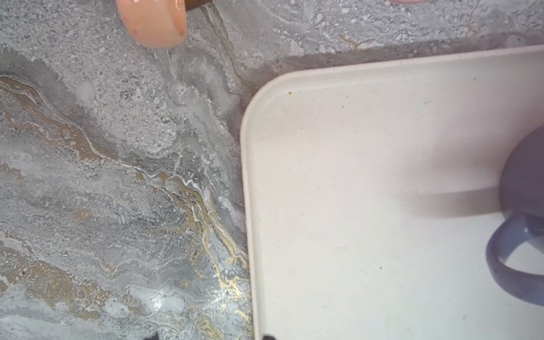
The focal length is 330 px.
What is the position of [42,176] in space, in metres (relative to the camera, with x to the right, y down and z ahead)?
(-0.152, 0.004, 0.193)

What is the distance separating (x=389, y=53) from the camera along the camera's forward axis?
0.213 m

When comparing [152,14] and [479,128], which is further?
[479,128]

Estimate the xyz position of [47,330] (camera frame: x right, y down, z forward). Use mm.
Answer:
(-157, 105, 205)

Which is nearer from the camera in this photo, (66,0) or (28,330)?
(66,0)

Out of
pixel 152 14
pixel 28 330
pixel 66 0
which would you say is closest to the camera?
pixel 152 14

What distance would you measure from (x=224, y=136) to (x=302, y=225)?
0.237ft

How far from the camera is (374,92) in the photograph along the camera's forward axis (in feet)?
0.692

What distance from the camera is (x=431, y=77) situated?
21.4 centimetres

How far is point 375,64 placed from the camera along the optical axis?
19.8cm

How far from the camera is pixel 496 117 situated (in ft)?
0.729

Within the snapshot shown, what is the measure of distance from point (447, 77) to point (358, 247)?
0.107m

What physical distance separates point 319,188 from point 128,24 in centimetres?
14.4

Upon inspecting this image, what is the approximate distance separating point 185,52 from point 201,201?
0.289 ft

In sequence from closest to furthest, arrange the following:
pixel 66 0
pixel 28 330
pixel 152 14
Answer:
pixel 152 14 → pixel 66 0 → pixel 28 330

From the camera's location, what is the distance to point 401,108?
0.214 meters

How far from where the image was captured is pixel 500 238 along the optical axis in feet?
0.659

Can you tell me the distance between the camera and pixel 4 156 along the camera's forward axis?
188 mm

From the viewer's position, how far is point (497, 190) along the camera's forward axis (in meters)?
0.228

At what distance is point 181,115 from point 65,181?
0.088 metres

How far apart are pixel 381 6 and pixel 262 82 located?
8.0 cm

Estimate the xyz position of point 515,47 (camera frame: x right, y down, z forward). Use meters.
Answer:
(0.137, -0.067, 0.221)

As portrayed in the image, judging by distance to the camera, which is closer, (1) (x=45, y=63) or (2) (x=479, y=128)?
(1) (x=45, y=63)
